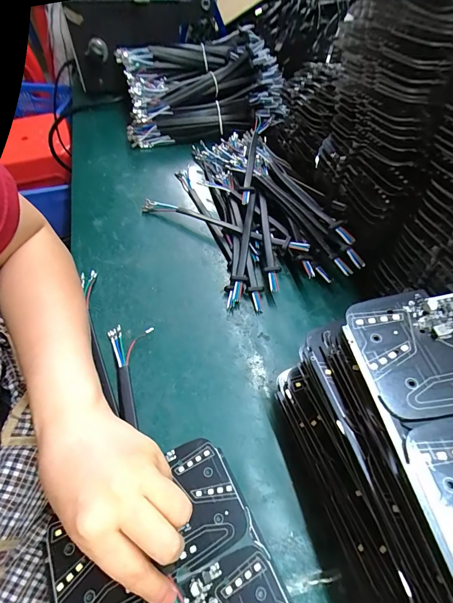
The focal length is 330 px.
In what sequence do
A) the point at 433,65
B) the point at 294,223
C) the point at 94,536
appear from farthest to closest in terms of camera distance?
the point at 294,223, the point at 433,65, the point at 94,536

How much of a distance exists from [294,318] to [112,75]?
535 mm

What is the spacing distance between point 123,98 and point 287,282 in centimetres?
45.8

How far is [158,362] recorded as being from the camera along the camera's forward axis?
312mm

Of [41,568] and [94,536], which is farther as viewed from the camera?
[41,568]

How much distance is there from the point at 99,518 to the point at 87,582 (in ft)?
0.254

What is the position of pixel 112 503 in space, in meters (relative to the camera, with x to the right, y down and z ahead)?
(-0.064, 0.112, 0.184)

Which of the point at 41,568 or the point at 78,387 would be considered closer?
the point at 78,387

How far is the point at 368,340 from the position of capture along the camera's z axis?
20.2 cm

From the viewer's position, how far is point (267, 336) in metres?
0.331

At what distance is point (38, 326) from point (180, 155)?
347 mm

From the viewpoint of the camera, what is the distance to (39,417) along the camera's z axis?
0.776 feet

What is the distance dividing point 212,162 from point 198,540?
0.440m

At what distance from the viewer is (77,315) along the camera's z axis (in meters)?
0.295

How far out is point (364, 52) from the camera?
11.26 inches

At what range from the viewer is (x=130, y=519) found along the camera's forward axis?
188 millimetres

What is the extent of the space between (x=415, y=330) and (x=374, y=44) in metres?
0.232

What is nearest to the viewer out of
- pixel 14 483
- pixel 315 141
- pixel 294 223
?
pixel 14 483

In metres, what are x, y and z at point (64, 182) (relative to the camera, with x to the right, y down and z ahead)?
(-0.471, -0.348, 0.968)

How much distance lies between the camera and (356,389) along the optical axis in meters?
0.201

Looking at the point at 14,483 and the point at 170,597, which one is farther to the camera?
the point at 14,483

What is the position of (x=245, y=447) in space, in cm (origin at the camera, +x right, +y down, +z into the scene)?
(1.6, 11.9, 27.0)

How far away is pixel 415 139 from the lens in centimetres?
28.5
